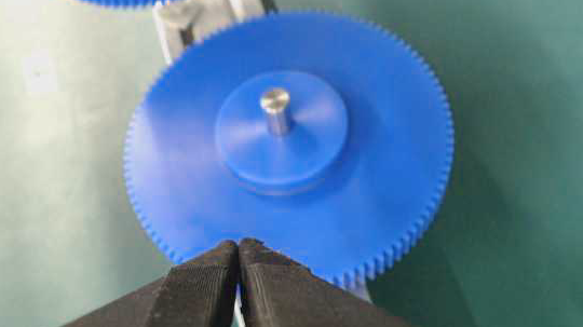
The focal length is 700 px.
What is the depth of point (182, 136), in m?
0.321
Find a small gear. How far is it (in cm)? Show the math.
Position in the image: (336, 181)
Opposite edges: (131, 119), (451, 167)
Apparent span = √((451 - 131)² + (167 - 119)²) = 324 px
Real span ≈ 14.6 cm
Distance = focal length × real span / apparent span = 700 × 14.6 / 324 = 31.5 cm
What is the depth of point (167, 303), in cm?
10.1
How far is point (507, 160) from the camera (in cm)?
35.0
